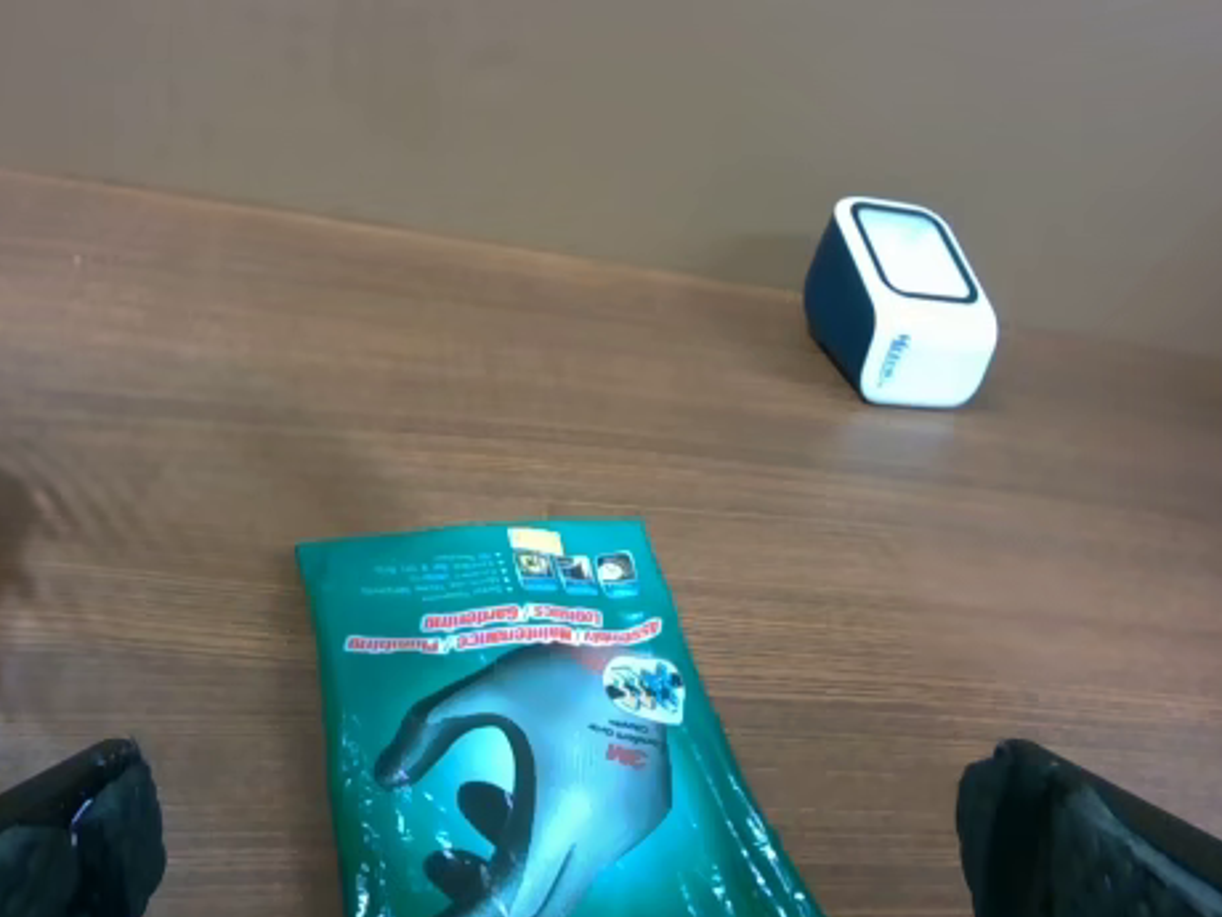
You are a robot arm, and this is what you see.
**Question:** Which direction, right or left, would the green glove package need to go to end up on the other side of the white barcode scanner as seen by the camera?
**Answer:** right

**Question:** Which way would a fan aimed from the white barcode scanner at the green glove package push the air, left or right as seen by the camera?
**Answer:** left

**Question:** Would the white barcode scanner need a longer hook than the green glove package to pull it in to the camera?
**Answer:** yes

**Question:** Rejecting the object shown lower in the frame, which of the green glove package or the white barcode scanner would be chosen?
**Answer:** the white barcode scanner

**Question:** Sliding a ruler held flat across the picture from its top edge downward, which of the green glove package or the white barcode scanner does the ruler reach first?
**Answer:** the white barcode scanner

